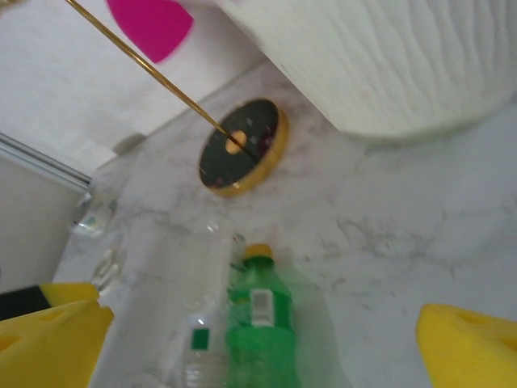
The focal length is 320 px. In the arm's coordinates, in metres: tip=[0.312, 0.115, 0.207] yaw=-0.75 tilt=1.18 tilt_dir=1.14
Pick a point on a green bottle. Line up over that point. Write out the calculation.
Green bottle: pixel (261, 337)
Where the gripper would land: (433, 383)
Offset right in the image ~ -0.104 m
Offset up in the image ~ 0.033 m
Image right, in the arm's axes = (cos(yaw), sin(yaw)) = (cos(-0.75), sin(-0.75)) = (0.732, -0.682)
Image up, in the arm's axes = (-sin(yaw), cos(yaw)) = (0.682, 0.732)
Move = offset right * image right + offset up * image up = -0.104 * (0.732, -0.682) + 0.033 * (0.682, 0.732) = (-0.054, 0.095) m
New position = tip + move = (0.312, 0.115) + (-0.054, 0.095) = (0.258, 0.210) m
Distance to move = sqrt((-0.054)**2 + 0.095**2) = 0.109 m
Already lined up (within 0.02 m)? 0.109 >= 0.02, so no
